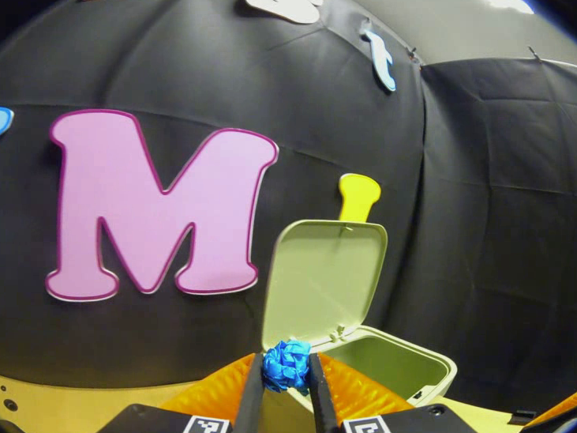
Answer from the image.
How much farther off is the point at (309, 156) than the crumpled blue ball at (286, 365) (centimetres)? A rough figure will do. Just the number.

36

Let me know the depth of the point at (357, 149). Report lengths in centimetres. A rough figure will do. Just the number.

56

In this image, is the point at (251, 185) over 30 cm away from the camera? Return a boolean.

true

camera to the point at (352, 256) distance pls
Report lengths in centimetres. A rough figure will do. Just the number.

33

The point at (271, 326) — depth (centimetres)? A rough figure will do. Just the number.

27

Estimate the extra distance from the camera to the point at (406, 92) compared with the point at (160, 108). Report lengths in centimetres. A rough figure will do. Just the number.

43

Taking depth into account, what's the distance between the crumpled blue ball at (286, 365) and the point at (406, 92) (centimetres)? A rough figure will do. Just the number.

96

